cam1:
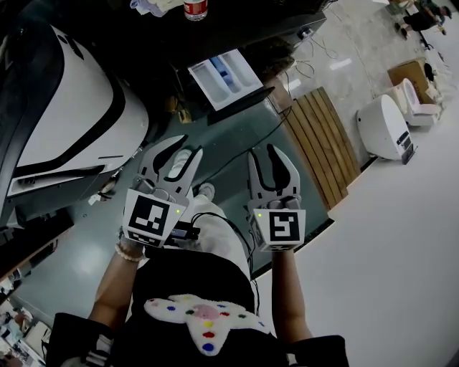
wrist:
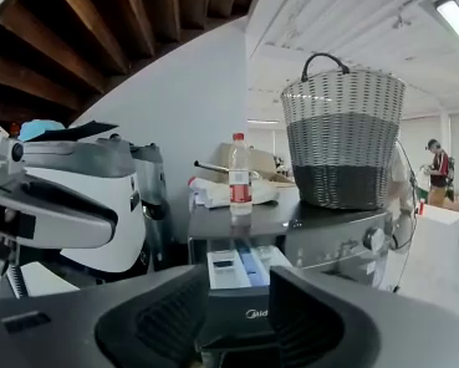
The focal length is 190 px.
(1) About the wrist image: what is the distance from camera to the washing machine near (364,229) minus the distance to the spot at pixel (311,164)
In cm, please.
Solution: Roughly -13.1 cm.
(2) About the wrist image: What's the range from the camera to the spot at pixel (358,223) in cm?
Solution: Depth: 42.7 cm.
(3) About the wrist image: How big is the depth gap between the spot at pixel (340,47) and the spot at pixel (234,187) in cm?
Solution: About 161.9 cm.
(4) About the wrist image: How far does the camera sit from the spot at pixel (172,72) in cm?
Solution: Estimated at 155.0 cm.
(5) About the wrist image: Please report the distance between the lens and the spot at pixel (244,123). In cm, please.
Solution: Estimated at 182.5 cm.
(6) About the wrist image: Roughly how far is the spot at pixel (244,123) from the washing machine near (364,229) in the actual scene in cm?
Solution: Estimated: 158.8 cm.
